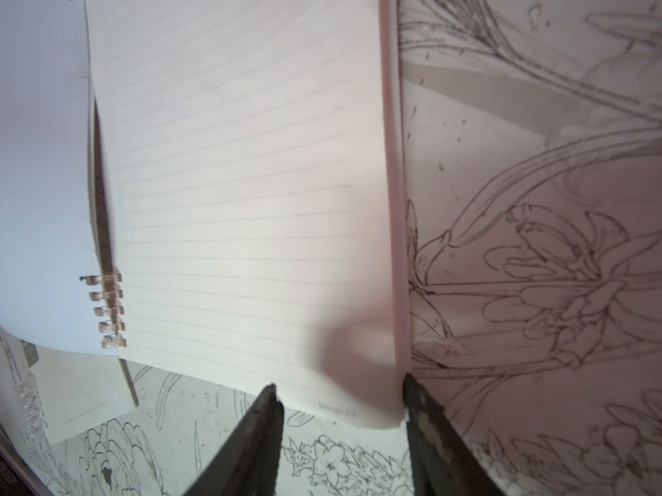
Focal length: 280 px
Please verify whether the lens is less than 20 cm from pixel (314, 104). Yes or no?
yes
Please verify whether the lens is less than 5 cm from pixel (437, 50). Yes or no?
no
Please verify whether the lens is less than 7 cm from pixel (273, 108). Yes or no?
no
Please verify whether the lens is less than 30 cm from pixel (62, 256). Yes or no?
yes
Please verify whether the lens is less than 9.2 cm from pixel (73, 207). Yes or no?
no
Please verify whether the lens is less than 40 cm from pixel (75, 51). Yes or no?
yes
